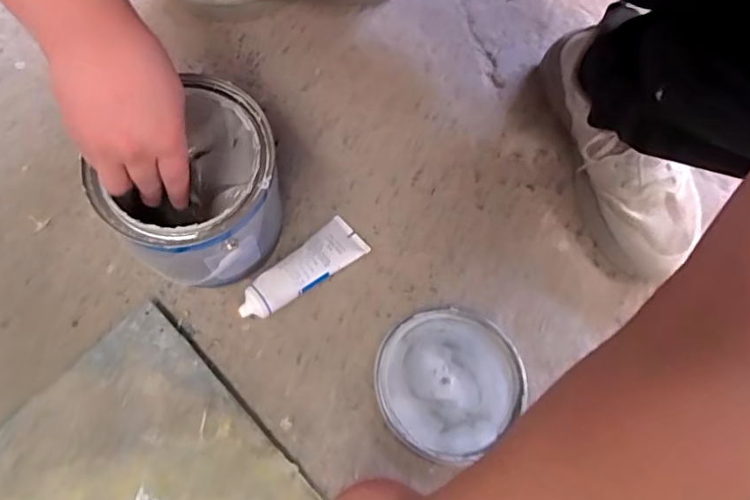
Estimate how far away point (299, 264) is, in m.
0.519
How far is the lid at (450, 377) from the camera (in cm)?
50.6
